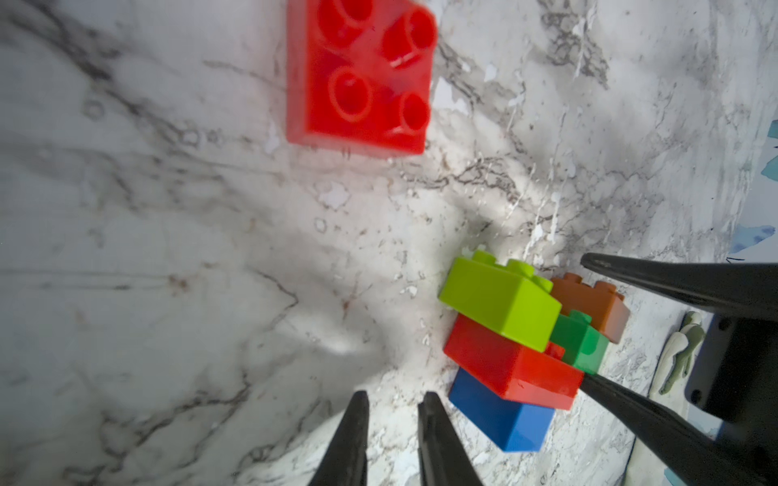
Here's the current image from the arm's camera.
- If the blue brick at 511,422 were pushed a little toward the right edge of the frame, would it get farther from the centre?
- Yes
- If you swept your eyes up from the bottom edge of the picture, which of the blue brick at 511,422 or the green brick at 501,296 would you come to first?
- The blue brick
